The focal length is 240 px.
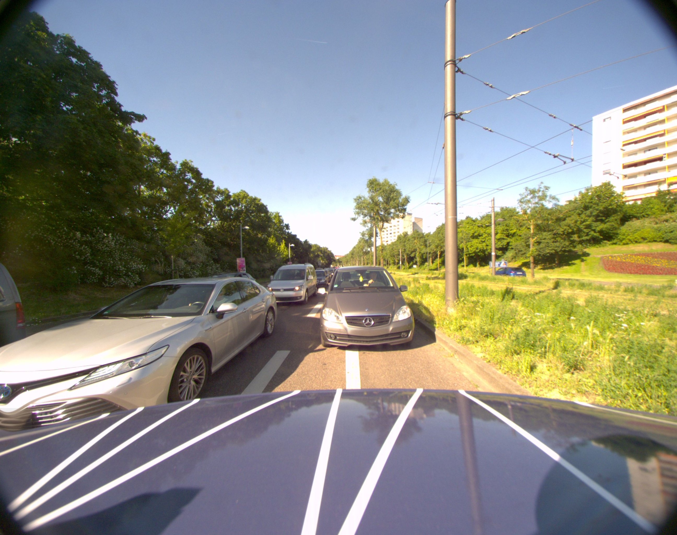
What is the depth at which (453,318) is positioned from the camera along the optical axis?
235 inches

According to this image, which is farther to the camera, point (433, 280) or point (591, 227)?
point (591, 227)

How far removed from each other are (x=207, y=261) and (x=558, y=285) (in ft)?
96.1

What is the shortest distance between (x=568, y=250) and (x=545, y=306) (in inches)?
1742

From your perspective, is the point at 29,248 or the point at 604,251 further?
the point at 604,251

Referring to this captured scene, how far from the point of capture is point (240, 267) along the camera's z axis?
2497 cm

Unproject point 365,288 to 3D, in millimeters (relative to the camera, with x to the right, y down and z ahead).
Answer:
(655, 465, 5974)

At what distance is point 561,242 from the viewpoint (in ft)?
105

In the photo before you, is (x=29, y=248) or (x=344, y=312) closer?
(x=344, y=312)

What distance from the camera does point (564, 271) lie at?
3255cm

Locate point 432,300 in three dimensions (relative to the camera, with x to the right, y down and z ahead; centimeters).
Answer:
(329, 106, 843)

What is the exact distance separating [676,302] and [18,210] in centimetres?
2624

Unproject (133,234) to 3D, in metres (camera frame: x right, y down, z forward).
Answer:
(-16.06, -2.74, 18.50)

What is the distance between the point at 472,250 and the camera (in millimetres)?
48956

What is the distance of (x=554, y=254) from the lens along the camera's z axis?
39.4 metres

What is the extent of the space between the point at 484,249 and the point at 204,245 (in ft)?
161

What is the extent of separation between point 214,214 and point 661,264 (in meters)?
51.0

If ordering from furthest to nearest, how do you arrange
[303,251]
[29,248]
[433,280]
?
[303,251], [433,280], [29,248]

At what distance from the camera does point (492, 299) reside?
30.9ft

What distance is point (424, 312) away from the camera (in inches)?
262

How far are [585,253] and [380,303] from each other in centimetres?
4790

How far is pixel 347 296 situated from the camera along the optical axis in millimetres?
4965

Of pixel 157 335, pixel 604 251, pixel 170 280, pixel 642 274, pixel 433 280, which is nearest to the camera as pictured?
pixel 157 335
